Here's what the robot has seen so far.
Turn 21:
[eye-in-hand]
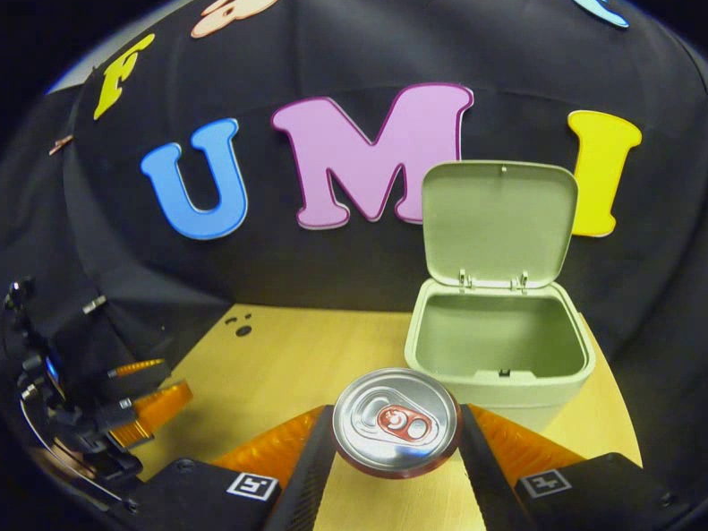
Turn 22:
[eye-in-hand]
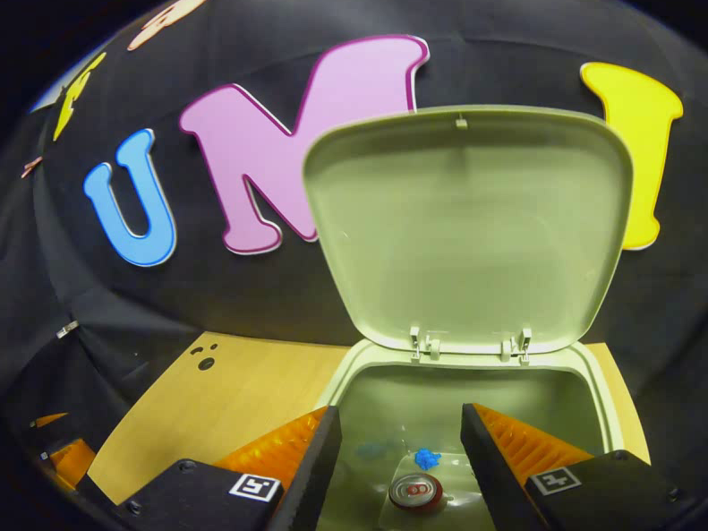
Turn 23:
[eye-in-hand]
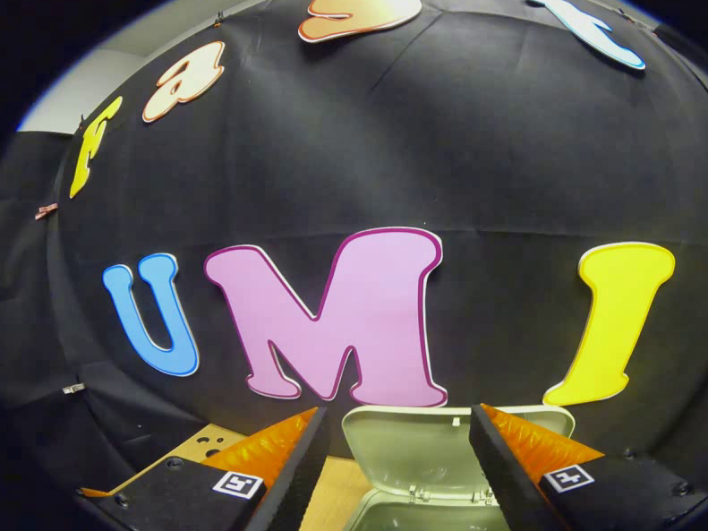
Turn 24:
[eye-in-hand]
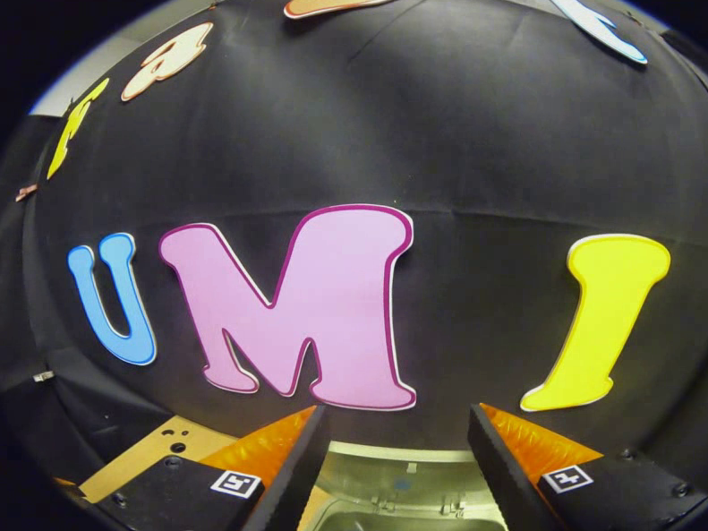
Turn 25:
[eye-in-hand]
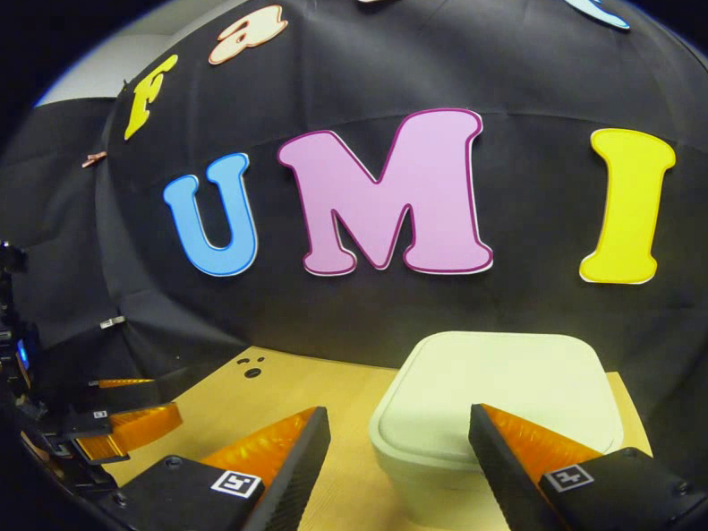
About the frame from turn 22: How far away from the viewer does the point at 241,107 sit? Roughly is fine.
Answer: 29 cm
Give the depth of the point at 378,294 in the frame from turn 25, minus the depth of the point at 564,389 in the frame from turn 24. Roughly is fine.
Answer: 26 cm
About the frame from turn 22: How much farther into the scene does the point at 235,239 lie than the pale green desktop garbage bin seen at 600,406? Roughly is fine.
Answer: 32 cm
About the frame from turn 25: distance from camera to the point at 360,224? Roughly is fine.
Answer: 48 cm
